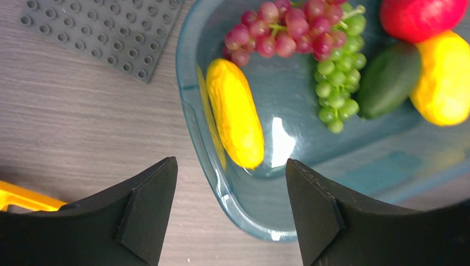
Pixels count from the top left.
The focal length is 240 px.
1. Give the lateral move that would center the gripper on the dark green fruit located at 392,71.
17.8 centimetres to the right.
2. Give the lateral move that would center the gripper on the yellow fruit located at 235,116.
0.4 centimetres to the right.
3. With 20 centimetres more along my pointing direction, would I still be short of the dark green fruit located at 392,71? Yes or no?
No.
